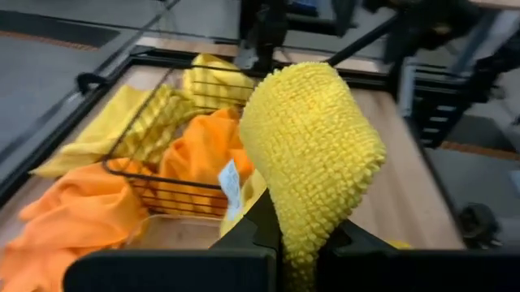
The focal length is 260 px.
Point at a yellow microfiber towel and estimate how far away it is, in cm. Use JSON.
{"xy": [314, 147], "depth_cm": 6.6}
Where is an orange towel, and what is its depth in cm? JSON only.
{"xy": [87, 213], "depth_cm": 34.3}
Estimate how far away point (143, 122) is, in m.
0.51
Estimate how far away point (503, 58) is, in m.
0.61
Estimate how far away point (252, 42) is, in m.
0.71
